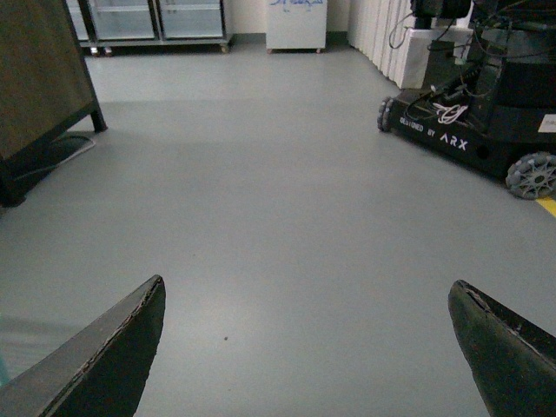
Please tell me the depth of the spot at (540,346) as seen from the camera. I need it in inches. 2.8 in
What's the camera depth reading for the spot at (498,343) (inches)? 3.2 in
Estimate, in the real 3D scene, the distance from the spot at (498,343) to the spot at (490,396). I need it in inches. 0.6 in
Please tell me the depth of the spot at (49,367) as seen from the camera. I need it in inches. 2.6 in
